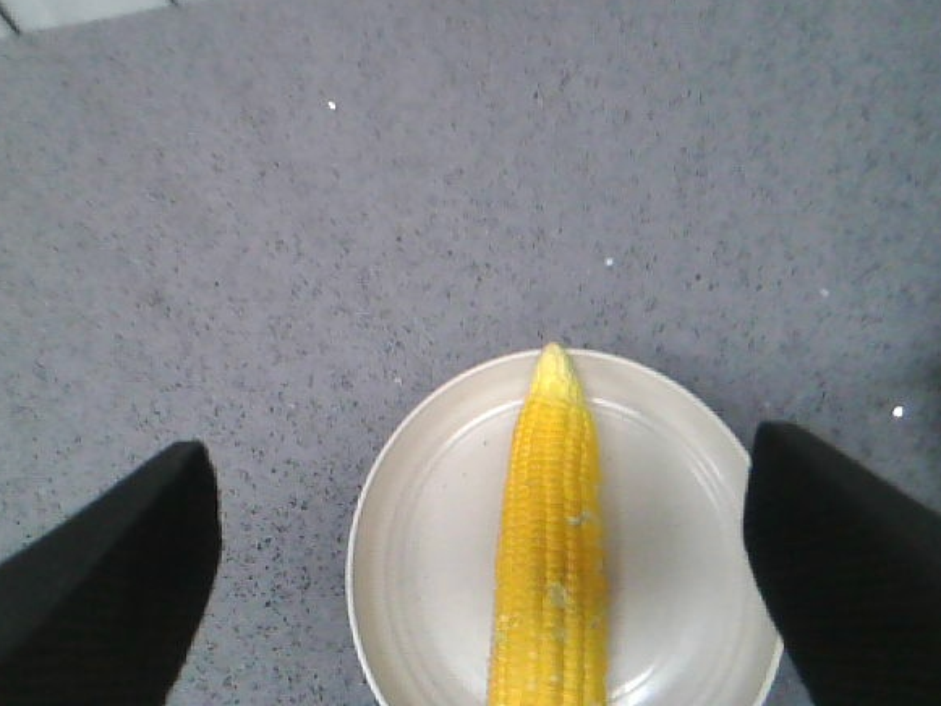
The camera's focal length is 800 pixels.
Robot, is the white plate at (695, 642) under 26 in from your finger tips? yes
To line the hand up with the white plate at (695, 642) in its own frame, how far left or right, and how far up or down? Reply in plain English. To line the gripper up with the white plate at (695, 642) in its own frame, it should move 9.6 cm right and 20.0 cm down.
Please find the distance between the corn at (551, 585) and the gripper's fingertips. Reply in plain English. Measured from the fingertips, the corn at (551, 585) is 22.7 cm away.
